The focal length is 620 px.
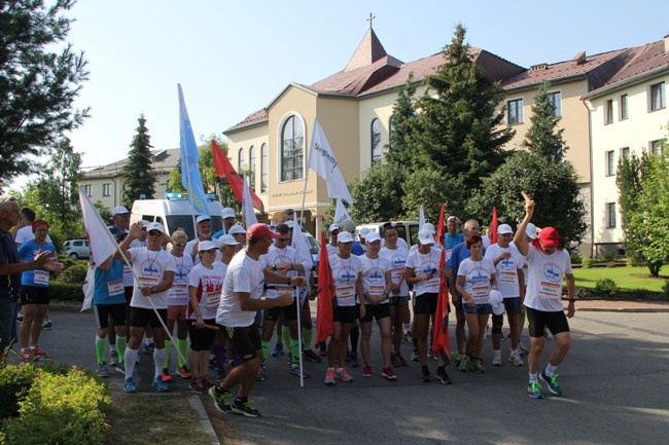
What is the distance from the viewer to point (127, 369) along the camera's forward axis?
735 centimetres

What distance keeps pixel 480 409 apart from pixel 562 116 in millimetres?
40477

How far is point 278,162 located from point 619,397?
150 ft

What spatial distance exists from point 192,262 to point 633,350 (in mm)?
7286

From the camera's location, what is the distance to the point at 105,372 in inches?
316

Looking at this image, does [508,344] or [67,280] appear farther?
[67,280]

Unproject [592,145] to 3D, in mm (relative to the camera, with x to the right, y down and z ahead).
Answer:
(17476, -5232, 42312)

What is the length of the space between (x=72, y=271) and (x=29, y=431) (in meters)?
13.5

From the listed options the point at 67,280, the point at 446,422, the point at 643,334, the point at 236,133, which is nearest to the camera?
the point at 446,422

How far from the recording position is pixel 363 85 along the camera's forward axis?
167 ft

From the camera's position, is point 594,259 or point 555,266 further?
point 594,259

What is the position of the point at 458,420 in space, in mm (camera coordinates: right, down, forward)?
(1288, 2062, 6480)

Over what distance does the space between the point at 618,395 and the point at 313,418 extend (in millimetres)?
3724

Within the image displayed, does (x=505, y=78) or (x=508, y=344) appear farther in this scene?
(x=505, y=78)

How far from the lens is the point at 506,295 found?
364 inches

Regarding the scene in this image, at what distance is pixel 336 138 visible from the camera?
4906 cm

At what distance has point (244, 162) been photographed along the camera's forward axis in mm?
58625

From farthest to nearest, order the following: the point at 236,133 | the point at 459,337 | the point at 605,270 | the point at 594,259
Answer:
1. the point at 236,133
2. the point at 594,259
3. the point at 605,270
4. the point at 459,337

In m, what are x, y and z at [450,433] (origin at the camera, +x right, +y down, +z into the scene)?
(1.13, 2.06, 6.09)

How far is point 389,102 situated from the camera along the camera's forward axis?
4797 cm

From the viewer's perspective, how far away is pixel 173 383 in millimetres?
7984

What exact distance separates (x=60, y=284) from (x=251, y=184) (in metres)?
40.7

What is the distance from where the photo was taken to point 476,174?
3148cm
